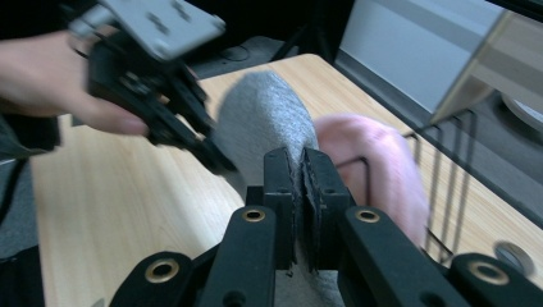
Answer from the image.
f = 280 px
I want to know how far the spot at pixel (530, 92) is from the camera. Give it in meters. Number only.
1.09
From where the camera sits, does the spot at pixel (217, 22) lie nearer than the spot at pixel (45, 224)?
yes
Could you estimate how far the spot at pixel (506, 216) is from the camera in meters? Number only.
0.41
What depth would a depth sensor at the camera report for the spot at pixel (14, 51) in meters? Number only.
0.20
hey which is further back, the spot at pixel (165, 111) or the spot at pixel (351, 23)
spot at pixel (351, 23)
